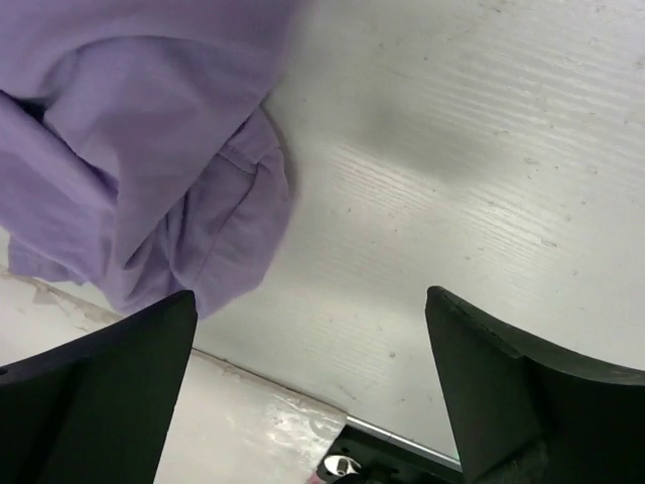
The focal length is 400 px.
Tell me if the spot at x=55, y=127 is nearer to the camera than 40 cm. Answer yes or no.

yes

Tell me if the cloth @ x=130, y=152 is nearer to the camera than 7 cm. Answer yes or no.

no

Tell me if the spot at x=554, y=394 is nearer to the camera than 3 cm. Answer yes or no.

no

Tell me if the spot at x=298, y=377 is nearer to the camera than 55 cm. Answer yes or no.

yes

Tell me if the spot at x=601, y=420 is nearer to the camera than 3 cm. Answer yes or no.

no

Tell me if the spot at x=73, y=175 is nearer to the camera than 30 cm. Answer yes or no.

yes

